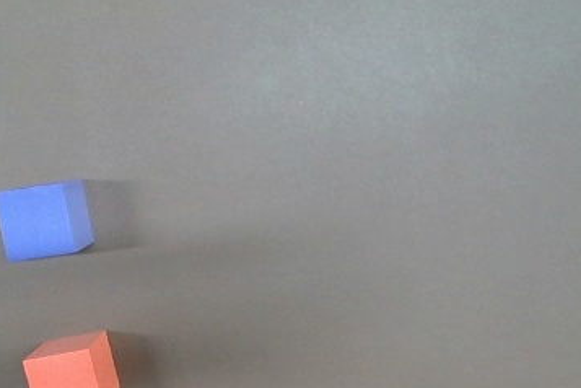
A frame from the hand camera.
Q1. Taking depth into account, what's the distance between the orange block at [72, 377] and the blue block at [44, 219]? Roughly is fine. Say it as you would aloud.
A1. fourteen centimetres

Q2. How wide do my fingers need to spread to hold the blue block at [44, 219]? Roughly is fine. Say it as you would aloud.
A2. eight centimetres

Q3. How far is the blue block at [44, 219] from where the picture was taken? Roughly is fine. Say it as you would aloud.
A3. fifty-three centimetres

Q4. Tell me the distance between the camera and the orange block at [72, 377]. Roughly is fine. Say it as you would aloud.
A4. fifty-six centimetres

